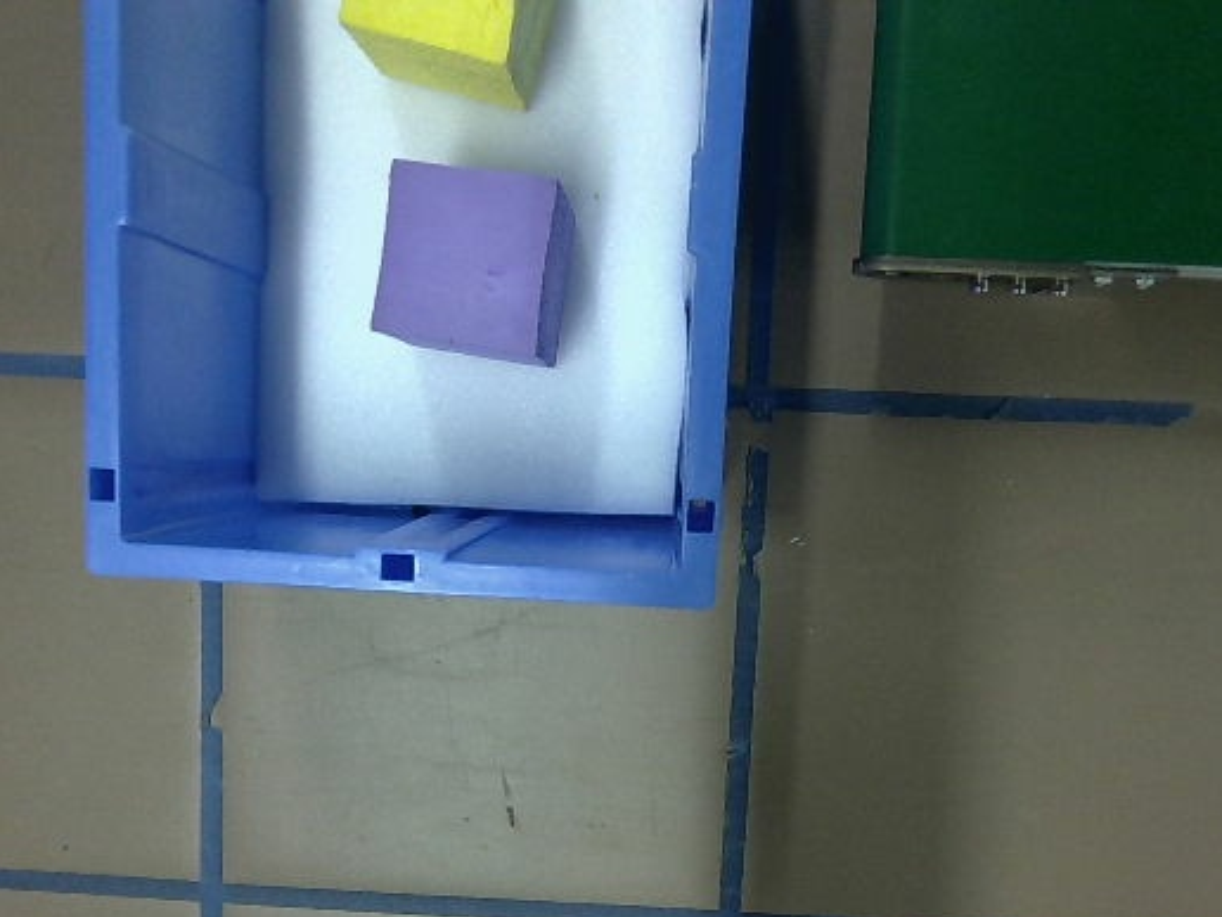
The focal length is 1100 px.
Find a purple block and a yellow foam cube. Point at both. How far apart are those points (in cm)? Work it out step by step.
Purple block: at (479, 238), depth ≈ 36.9 cm
Yellow foam cube: at (479, 48), depth ≈ 36.2 cm
Offset in the image plane ≈ 6.1 cm
Depth offset = 36.9 − 36.2 = 0.7 cm
Distance = √(offset in the image plane² + depth offset²) = √(6.1² + 0.7²) = 6.1 cm
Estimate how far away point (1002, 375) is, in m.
0.46
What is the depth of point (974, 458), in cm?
46.2
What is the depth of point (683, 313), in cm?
42.7
